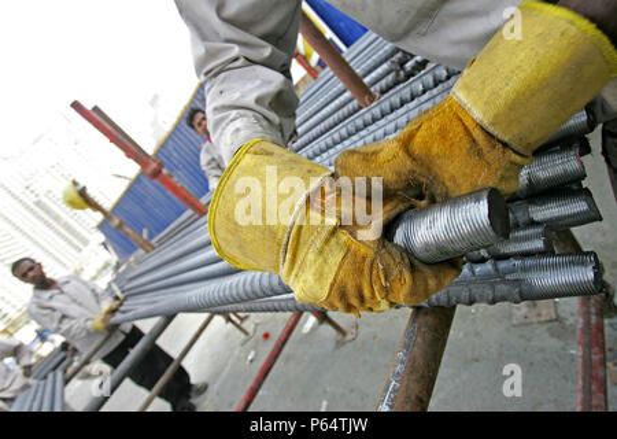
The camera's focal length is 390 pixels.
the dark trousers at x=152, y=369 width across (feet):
1.1
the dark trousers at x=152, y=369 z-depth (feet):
10.9
